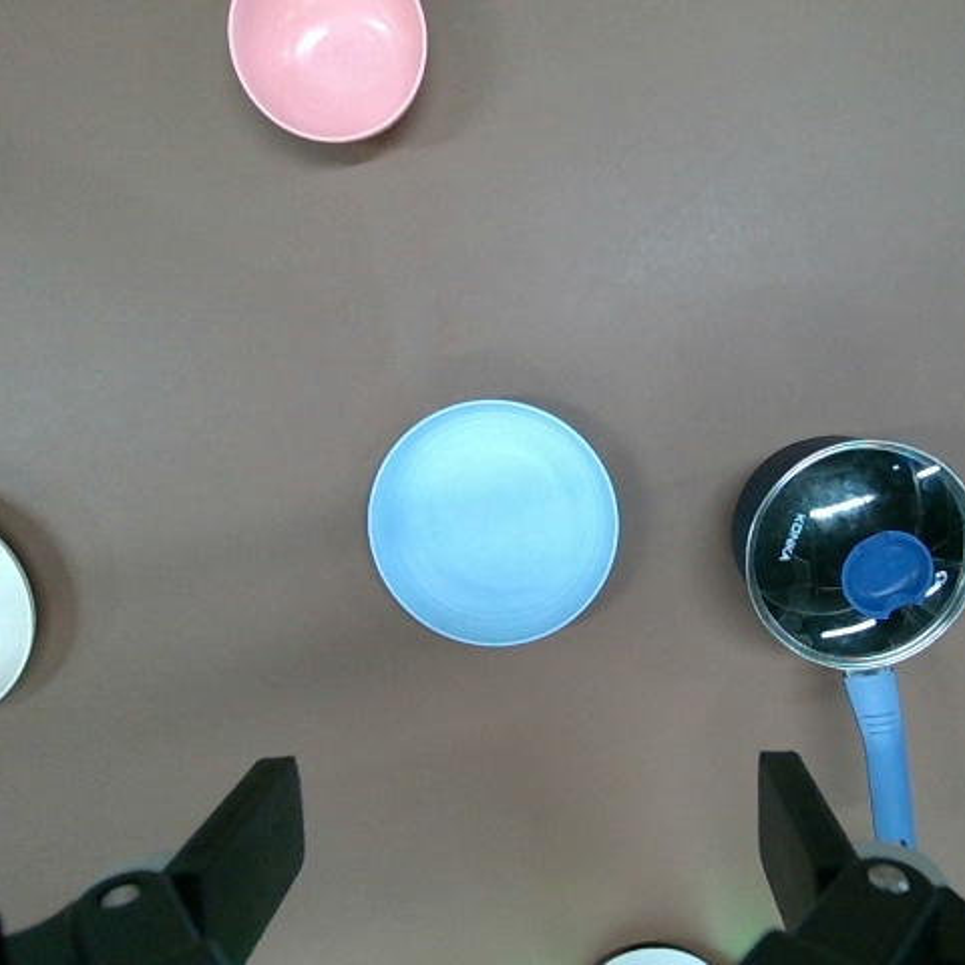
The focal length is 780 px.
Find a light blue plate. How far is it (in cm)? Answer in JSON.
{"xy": [493, 501], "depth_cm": 63.8}
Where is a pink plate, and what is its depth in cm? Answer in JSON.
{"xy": [332, 69], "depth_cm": 57.5}
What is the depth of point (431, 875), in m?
0.70
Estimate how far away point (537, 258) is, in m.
0.61
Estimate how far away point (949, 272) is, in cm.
61.1
